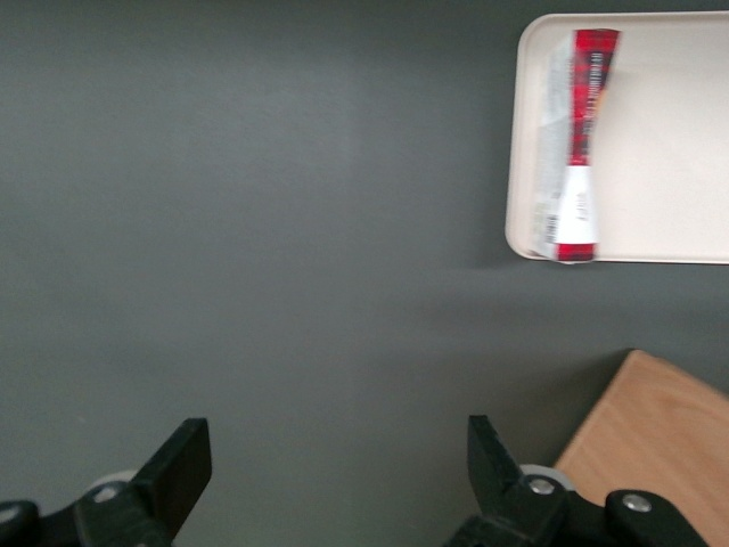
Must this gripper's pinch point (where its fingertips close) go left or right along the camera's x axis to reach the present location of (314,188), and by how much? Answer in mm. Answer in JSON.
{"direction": "left", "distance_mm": 52}

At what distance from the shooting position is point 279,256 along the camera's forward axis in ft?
1.820

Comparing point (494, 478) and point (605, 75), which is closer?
point (494, 478)

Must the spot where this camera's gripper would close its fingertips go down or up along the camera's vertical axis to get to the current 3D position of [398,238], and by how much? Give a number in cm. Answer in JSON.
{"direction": "up", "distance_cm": 10.2}

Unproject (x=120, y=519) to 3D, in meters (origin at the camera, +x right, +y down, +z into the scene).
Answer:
(-0.052, 0.051, 0.093)

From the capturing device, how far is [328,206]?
0.538 m

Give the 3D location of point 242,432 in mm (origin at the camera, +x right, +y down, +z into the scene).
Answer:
(-173, 211, 607)

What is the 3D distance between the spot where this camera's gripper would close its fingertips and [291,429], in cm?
47.1

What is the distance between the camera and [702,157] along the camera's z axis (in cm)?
49.4

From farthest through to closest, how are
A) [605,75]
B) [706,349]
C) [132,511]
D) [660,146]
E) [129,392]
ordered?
[129,392]
[706,349]
[660,146]
[605,75]
[132,511]

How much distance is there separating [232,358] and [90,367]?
206 mm

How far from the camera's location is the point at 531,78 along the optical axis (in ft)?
1.609

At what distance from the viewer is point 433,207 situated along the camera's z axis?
0.528 meters

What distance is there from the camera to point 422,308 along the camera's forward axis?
0.553m

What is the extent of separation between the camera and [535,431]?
0.572 meters

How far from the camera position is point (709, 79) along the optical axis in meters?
0.479

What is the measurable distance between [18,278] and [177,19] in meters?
0.397

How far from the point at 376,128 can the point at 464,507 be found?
20.12 inches

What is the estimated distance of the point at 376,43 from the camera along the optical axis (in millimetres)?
498

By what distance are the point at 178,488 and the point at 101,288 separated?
1.802ft

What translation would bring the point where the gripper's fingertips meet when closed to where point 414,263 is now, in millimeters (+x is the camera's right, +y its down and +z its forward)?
(69, -71, 380)

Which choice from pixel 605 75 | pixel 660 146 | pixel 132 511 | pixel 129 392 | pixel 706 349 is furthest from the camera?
pixel 129 392

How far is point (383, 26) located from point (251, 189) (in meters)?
0.241

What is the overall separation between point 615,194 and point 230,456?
1.970ft

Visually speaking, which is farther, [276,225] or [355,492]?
[355,492]

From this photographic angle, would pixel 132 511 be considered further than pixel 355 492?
No

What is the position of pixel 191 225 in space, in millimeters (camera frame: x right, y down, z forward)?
(-222, -68, 556)
